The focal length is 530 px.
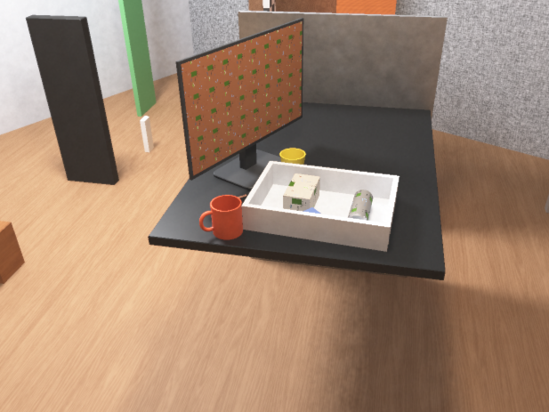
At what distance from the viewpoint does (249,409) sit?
1931mm

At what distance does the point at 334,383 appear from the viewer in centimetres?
202.7

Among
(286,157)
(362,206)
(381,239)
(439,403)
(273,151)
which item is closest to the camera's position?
(381,239)

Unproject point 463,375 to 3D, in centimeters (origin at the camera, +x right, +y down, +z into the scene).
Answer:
(73.2, 65.6, 205.2)

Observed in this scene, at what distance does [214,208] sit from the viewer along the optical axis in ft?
4.56

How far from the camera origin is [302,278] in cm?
255.2

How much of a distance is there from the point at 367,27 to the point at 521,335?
141.5cm

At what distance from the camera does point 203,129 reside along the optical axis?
1.44 metres

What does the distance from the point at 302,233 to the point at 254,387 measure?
35.96 inches

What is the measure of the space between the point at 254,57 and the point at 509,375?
5.071 feet

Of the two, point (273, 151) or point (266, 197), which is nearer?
point (266, 197)

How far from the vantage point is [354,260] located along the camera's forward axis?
4.243ft

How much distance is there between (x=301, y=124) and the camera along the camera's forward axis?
1.99 m

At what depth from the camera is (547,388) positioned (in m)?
2.00

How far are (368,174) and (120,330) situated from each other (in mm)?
1367

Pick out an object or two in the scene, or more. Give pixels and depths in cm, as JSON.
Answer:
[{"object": "can", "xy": [361, 206], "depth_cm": 139.7}, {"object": "box", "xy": [302, 192], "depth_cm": 143.6}, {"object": "monitor", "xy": [240, 101], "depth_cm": 152.6}, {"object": "mug", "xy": [224, 220], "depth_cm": 133.9}]

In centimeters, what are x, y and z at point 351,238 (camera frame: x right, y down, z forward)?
(19.3, 8.0, 132.9)

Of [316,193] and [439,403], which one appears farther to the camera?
[439,403]
